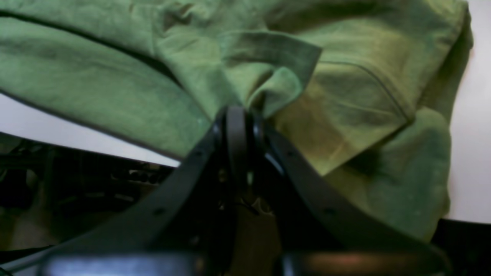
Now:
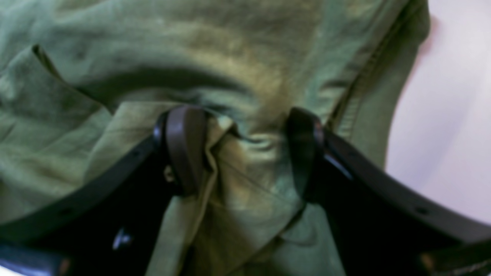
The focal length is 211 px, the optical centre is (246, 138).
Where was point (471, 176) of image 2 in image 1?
out of view
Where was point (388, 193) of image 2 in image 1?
on the gripper
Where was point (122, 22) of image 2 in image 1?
out of view
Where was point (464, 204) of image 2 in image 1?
out of view
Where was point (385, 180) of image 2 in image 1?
on the gripper
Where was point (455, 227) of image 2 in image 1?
on the gripper
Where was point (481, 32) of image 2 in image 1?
out of view
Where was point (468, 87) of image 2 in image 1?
out of view
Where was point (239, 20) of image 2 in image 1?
out of view
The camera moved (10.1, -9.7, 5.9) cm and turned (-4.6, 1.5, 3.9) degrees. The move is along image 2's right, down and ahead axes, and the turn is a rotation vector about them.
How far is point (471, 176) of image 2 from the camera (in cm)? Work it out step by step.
In image 1: out of view, so can't triangulate
Estimated depth ≈ 10.9 cm
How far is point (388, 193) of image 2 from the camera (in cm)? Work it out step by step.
In image 1: it moves with the camera, so can't triangulate
Estimated depth ≈ 5.9 cm
